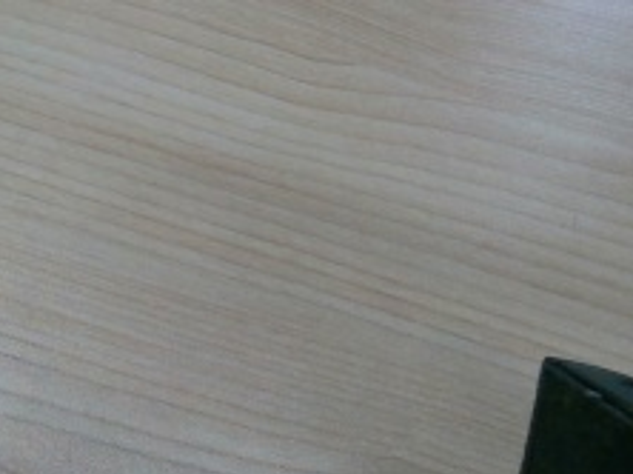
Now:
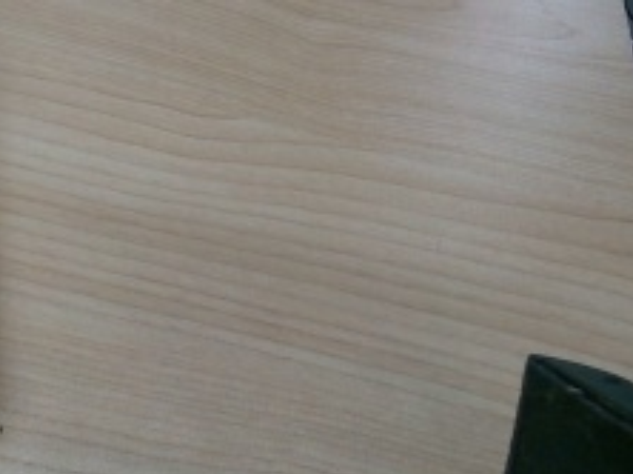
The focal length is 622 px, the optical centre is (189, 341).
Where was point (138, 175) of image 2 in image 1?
[246, 121]
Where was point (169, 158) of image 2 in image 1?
[280, 104]
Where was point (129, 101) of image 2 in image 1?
[237, 38]
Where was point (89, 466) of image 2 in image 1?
[194, 436]
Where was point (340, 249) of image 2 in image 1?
[466, 219]
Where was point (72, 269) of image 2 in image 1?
[176, 220]
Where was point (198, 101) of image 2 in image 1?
[311, 43]
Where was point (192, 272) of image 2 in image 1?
[305, 232]
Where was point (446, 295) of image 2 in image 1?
[582, 278]
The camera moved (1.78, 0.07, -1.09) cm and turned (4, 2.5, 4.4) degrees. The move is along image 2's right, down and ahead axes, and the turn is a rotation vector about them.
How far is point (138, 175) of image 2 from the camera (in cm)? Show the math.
In image 1: (246, 121)
Lens distortion: small
Without the rotation = (246, 121) rotated by (-4, -2.5, -4.4) degrees = (203, 167)
Parallax in x = 203 - 138 = 65 px
Pixels from centre = 203 - 189 = 14 px
Depth = (focal length · move right - pixels from centre · move ahead) / parallax = (622 · 1.78 - 14 · (-1.09)) / 65 = (1107.16 - (-15.26)) / 65 = 1122.42 / 65 = 17.3 cm
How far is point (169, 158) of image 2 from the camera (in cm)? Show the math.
In image 1: (280, 104)
Lens distortion: small
Without the rotation = (280, 104) rotated by (-4, -2.5, -4.4) degrees = (234, 148)
Parallax in x = 234 - 169 = 65 px
Pixels from centre = 234 - 189 = 45 px
Depth = (focal length · move right - pixels from centre · move ahead) / parallax = (622 · 1.78 - 45 · (-1.09)) / 65 = (1107.16 - (-49.05)) / 65 = 1156.21 / 65 = 17.8 cm
